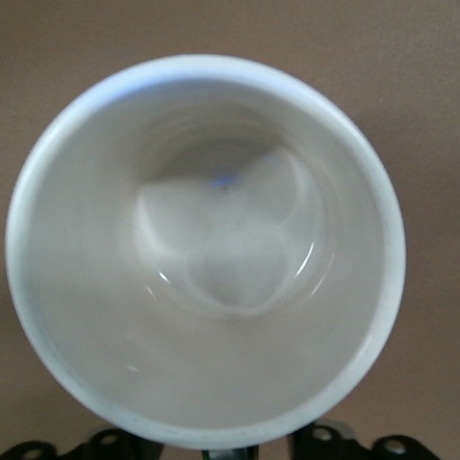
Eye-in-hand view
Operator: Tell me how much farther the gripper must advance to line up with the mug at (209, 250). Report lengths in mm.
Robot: around 19 mm
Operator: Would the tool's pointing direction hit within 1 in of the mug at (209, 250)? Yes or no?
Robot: no
